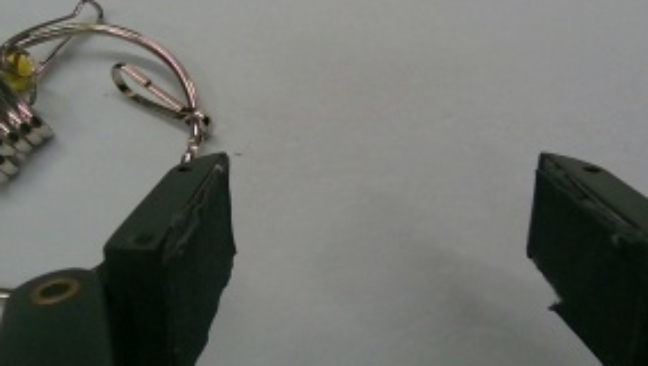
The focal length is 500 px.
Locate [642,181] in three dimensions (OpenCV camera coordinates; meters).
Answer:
(0.090, 0.000, 0.137)

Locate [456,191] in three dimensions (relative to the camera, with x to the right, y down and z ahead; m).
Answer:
(0.038, 0.002, 0.140)

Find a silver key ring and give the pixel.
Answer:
(26, 158)

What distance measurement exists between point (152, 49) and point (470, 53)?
0.106 meters

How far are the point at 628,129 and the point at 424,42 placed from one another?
6.8 cm

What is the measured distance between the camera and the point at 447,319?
12.4 cm

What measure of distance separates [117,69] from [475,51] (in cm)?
11.7

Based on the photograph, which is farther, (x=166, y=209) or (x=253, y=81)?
(x=253, y=81)

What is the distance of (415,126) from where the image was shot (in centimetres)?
15.0

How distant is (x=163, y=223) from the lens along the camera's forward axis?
72 millimetres

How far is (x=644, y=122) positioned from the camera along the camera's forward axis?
146 millimetres

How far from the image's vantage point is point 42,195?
0.149 m

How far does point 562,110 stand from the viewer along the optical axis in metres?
0.149

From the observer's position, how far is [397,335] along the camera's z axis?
0.123 m

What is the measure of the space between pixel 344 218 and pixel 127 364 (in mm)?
77

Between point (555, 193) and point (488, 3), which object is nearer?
point (555, 193)

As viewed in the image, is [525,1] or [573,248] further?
[525,1]

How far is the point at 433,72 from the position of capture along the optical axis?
0.159m
